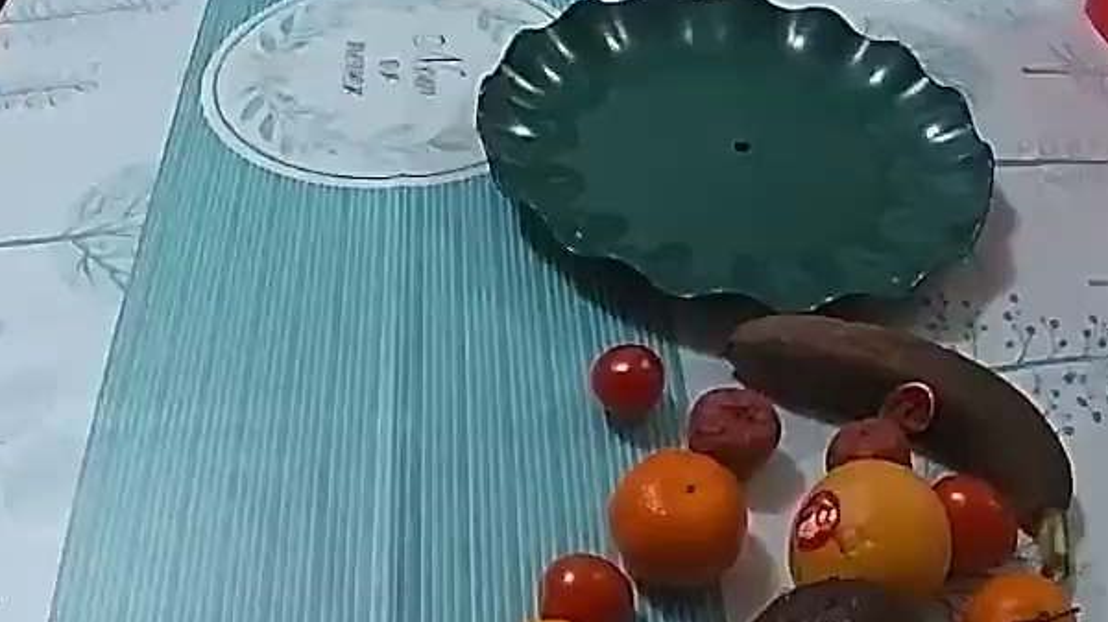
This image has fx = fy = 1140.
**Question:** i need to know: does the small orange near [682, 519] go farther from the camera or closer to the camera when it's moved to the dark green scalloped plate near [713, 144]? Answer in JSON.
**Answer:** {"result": "farther"}

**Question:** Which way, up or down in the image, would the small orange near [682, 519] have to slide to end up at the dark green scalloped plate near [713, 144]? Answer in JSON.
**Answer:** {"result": "up"}

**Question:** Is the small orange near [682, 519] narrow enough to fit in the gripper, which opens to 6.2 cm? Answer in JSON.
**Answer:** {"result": true}

